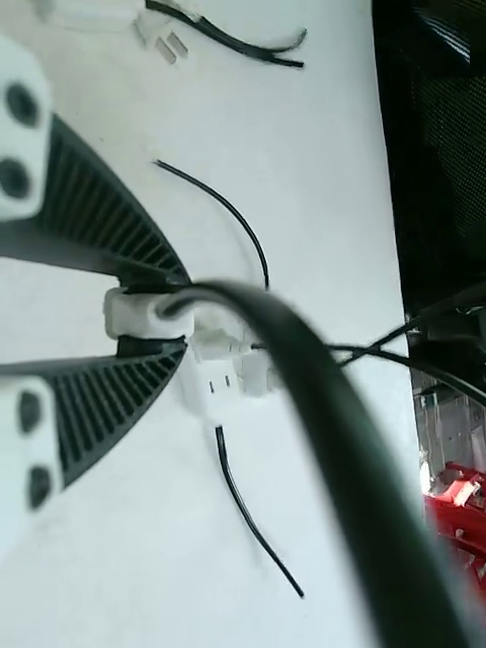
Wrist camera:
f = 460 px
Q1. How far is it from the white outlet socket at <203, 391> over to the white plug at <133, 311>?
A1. Roughly 15.7 centimeters.

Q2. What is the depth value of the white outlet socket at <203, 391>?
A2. Looks like 27.4 centimeters.

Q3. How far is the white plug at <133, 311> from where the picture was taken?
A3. 12.4 centimeters, roughly.

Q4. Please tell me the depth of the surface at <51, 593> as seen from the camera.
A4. The camera is 22.3 centimeters from the surface at <51, 593>.

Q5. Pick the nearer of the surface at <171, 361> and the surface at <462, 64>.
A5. Looks like the surface at <171, 361>.

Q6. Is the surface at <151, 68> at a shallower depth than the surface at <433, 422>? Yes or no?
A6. Yes

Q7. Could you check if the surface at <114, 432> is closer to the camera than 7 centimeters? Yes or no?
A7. No

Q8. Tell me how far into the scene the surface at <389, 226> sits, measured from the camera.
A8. The camera is 40.6 centimeters from the surface at <389, 226>.

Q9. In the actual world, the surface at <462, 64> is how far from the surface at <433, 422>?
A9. 100.2 centimeters or so.

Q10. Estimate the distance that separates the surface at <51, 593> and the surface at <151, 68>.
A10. Around 29.0 centimeters, point to point.

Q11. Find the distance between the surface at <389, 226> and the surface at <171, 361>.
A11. My estimate is 33.1 centimeters.

